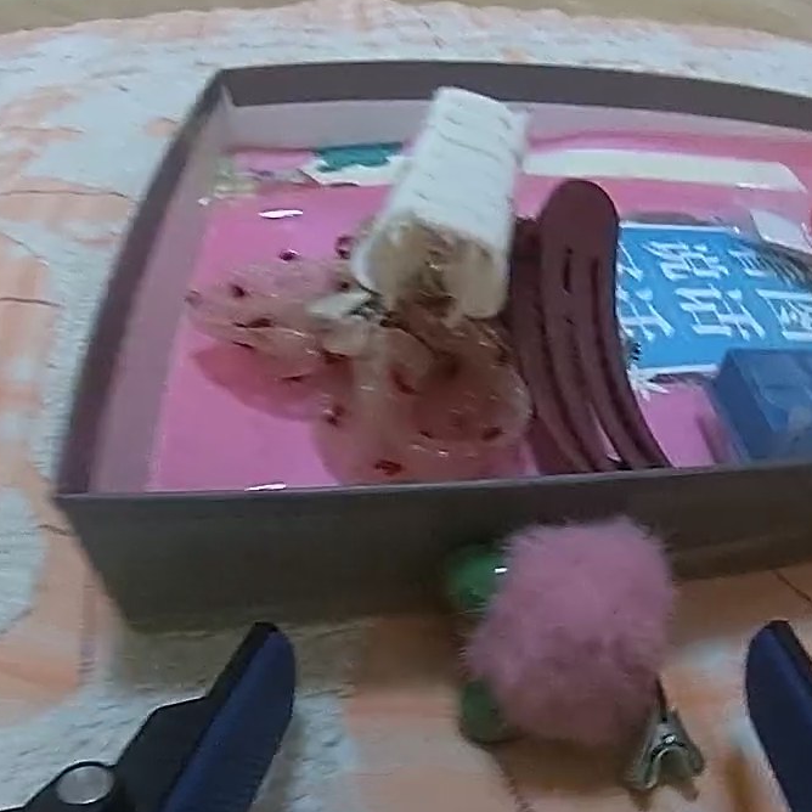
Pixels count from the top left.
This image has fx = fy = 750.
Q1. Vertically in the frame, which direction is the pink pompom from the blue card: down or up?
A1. down

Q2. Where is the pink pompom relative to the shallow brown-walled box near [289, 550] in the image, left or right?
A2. right

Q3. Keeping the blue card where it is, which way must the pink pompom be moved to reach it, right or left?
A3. right

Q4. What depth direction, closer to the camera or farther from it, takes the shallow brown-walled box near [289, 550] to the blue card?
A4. farther

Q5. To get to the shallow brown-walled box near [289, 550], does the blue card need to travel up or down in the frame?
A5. down

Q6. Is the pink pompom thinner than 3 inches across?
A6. yep

